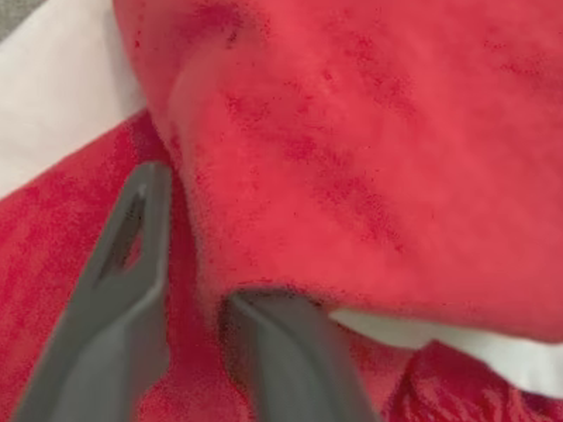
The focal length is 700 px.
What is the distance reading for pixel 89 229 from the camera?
0.355ft

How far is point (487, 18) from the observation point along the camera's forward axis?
95mm

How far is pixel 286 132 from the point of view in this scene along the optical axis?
0.09 metres

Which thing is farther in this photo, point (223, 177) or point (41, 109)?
point (41, 109)

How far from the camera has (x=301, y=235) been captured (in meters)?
0.08

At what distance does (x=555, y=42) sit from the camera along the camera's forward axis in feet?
0.32

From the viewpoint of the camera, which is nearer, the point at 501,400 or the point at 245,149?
the point at 245,149

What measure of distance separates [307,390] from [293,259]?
0.058 feet

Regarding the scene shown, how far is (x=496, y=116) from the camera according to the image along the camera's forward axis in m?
0.10

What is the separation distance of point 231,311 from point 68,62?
0.212 ft

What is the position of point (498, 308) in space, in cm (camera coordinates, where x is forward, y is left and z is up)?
(9.3, -2.7, -1.2)

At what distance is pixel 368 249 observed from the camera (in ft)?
0.28

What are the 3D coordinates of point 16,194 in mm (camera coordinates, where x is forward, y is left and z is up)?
(109, 43, 2)

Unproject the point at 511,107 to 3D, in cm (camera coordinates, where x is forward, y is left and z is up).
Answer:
(9.5, -3.0, 1.4)

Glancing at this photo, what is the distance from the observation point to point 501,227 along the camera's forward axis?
94mm

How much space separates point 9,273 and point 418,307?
2.31 inches

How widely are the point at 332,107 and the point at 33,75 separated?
61 mm

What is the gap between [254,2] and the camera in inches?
3.58

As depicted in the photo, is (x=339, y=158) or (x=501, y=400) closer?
(x=339, y=158)
